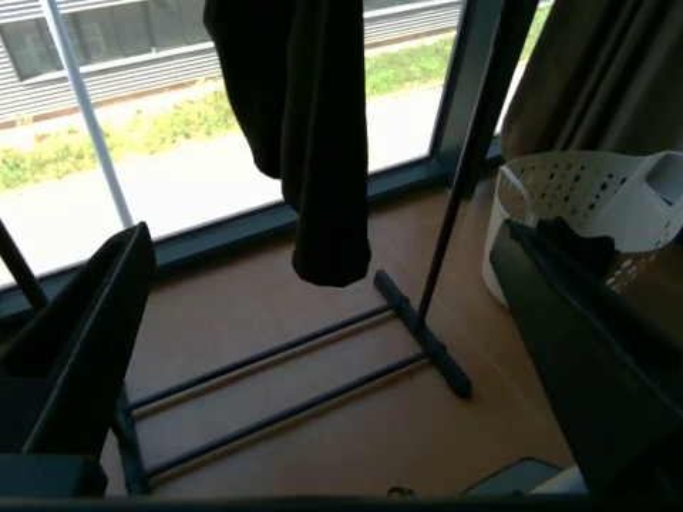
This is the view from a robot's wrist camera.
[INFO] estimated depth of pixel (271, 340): 132 cm.
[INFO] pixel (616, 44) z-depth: 131 cm.
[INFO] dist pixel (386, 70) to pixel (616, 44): 61 cm.
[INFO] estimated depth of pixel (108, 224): 129 cm.
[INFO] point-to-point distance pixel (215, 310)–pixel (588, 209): 113 cm.
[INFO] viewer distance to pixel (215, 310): 138 cm.
